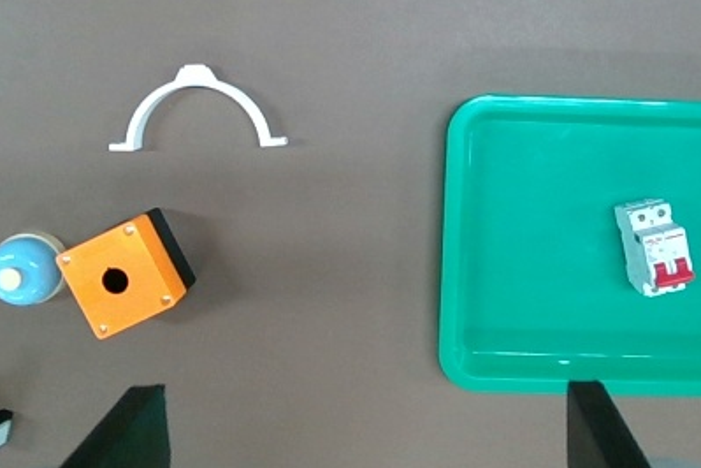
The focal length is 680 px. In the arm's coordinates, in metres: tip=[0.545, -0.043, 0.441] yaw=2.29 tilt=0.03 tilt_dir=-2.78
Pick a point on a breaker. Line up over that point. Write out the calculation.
Breaker: pixel (654, 247)
Going straight down, the gripper lands at: (390, 168)
Offset right in the picture: about 0.217 m
Offset up in the picture: about -0.061 m
Picture right, in the arm's axes = (cos(yaw), sin(yaw)) = (cos(2.29), sin(2.29)) = (-0.659, 0.752)
Picture up, in the arm's axes = (-sin(yaw), cos(yaw)) = (-0.752, -0.659)
Move = offset right * picture right + offset up * picture up = 0.217 * (-0.659, 0.752) + (-0.061) * (-0.752, -0.659) = (-0.097, 0.203) m
New position = tip + move = (0.545, -0.043) + (-0.097, 0.203) = (0.448, 0.160) m
Length of the move = sqrt((-0.097)^2 + 0.203^2) = 0.225 m
Already lined up (within 0.02 m)? 0.225 >= 0.02, so no
